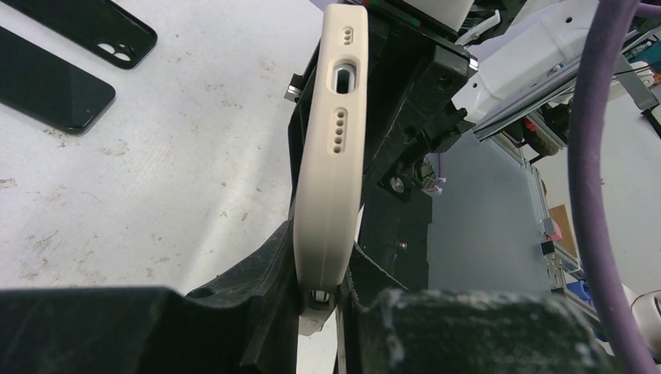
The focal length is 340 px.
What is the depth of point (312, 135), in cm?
8.0
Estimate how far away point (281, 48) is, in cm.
55.7
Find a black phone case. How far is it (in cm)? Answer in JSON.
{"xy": [100, 26], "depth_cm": 37.8}
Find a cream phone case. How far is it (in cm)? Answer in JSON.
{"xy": [334, 156], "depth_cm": 7.6}
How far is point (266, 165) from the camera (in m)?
0.434
